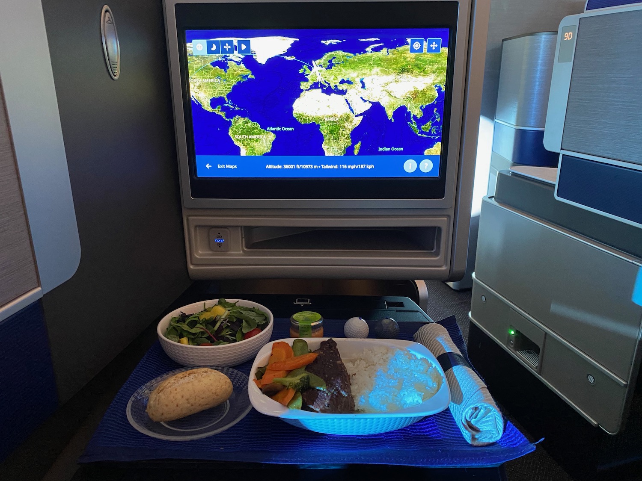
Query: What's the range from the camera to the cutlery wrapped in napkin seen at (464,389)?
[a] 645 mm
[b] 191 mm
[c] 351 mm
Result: [a]
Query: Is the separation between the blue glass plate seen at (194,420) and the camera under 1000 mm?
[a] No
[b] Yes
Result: [b]
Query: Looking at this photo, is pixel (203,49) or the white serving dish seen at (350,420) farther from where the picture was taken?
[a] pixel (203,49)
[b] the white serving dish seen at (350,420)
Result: [a]
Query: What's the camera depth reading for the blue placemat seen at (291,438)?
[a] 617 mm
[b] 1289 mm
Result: [a]
